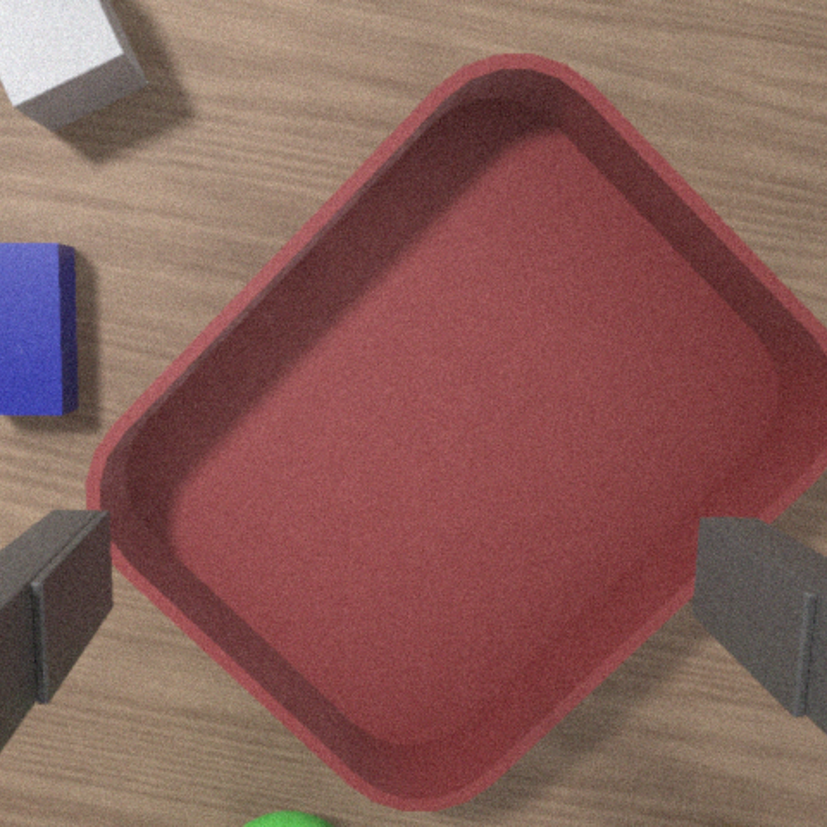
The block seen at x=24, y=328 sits 25.3 centimeters from the gripper's fingertips.
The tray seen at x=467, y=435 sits 23.8 centimeters from the gripper's fingertips.
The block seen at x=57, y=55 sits 25.7 centimeters from the gripper's fingertips.
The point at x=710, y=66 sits 31.1 centimeters from the gripper's fingertips.
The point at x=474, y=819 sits 30.8 centimeters from the gripper's fingertips.
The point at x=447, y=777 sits 25.3 centimeters from the gripper's fingertips.
